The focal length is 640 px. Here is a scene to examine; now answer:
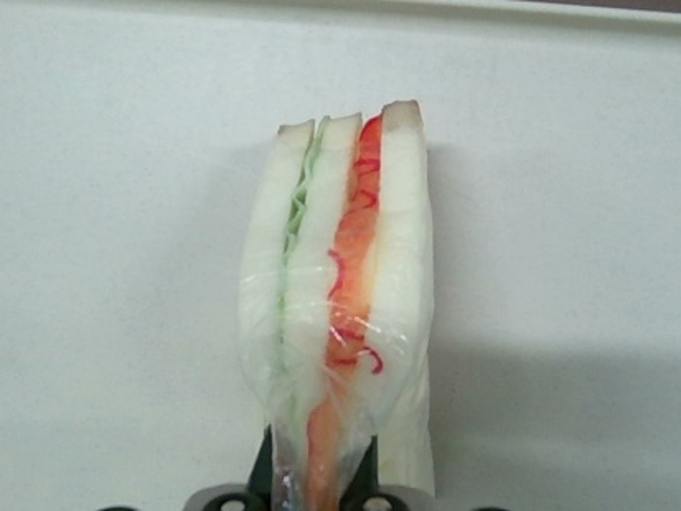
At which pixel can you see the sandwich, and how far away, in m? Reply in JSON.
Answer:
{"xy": [337, 295], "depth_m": 0.141}

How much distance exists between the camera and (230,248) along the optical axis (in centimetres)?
23.8

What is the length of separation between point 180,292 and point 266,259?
0.099 meters

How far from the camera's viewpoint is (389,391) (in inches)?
5.37

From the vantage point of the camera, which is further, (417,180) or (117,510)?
(417,180)

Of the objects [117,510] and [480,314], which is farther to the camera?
[480,314]

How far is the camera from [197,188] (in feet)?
0.783

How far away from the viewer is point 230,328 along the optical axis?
23.9 centimetres

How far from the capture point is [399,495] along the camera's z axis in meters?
0.130

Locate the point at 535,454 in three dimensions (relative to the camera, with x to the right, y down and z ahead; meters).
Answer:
(0.071, 0.073, 0.231)

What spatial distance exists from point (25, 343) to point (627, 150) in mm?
234

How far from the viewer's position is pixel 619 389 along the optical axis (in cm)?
22.8

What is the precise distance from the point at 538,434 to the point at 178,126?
17.4 cm

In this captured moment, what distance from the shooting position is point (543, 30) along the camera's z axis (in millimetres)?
227

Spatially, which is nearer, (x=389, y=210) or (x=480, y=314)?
(x=389, y=210)

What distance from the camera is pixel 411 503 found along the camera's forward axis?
13.0 centimetres

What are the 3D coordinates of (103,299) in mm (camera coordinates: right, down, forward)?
(-88, 16, 243)

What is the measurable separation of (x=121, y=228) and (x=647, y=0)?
0.209 m
